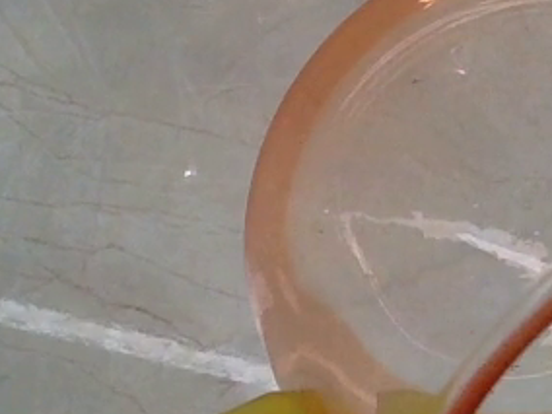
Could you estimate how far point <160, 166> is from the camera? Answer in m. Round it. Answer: 0.19 m.
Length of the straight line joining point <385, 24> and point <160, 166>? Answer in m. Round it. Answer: 0.07 m.
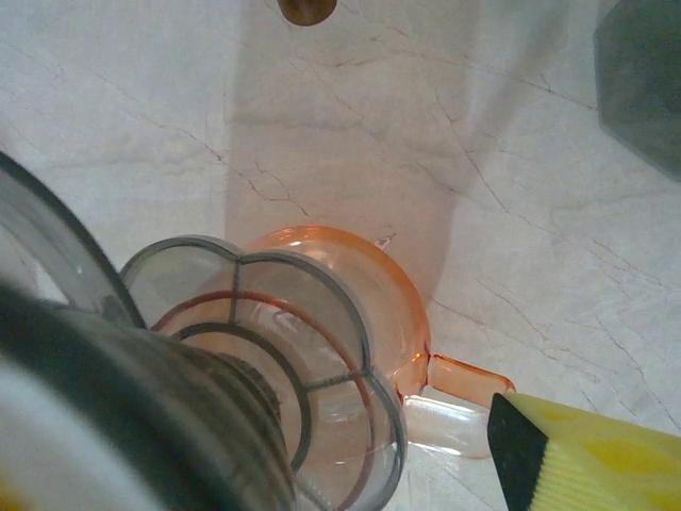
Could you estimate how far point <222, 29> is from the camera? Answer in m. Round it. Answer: 0.19 m.
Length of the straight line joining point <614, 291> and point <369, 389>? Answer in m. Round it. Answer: 0.13 m.
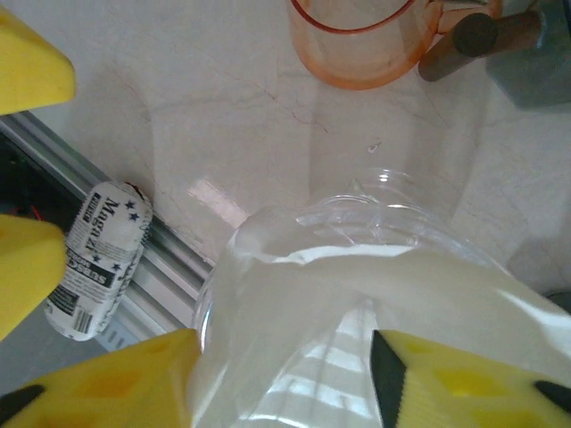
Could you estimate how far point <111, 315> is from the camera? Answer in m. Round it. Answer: 0.34 m.
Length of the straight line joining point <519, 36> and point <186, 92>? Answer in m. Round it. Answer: 0.24 m.
